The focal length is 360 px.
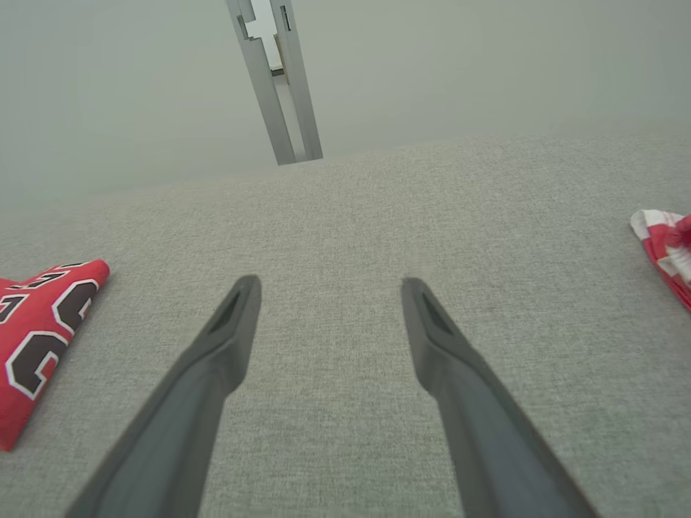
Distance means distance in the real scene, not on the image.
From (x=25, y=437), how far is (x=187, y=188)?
11.33 inches

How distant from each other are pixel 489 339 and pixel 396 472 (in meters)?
0.077

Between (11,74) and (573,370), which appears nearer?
(573,370)

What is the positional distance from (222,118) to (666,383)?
68.5cm

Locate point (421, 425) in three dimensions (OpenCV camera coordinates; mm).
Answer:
(32, 72, 155)

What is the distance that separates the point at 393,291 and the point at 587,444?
10.9 centimetres

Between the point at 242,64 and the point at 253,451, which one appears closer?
the point at 253,451

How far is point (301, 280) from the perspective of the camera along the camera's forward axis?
0.747 ft

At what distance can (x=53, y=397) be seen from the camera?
18.8 cm

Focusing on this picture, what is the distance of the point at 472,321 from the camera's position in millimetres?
188

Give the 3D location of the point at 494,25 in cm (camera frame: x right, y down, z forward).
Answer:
(22.9, -35.9, 55.1)

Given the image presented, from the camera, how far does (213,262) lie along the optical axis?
25.7 centimetres

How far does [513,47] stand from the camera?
573 mm

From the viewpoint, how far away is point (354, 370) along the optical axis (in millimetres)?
177

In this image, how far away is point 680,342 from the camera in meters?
0.166

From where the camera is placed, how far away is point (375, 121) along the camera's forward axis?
64.5 cm

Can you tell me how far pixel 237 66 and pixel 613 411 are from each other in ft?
2.150

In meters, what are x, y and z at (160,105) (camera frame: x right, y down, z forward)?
(-0.339, -0.283, 0.621)

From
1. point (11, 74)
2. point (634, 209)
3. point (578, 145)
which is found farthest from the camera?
point (11, 74)

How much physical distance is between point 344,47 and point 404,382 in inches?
22.16

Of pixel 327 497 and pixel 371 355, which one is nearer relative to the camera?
pixel 327 497

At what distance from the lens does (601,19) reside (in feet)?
1.807

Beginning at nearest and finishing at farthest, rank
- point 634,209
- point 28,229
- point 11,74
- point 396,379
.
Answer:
point 396,379, point 634,209, point 28,229, point 11,74
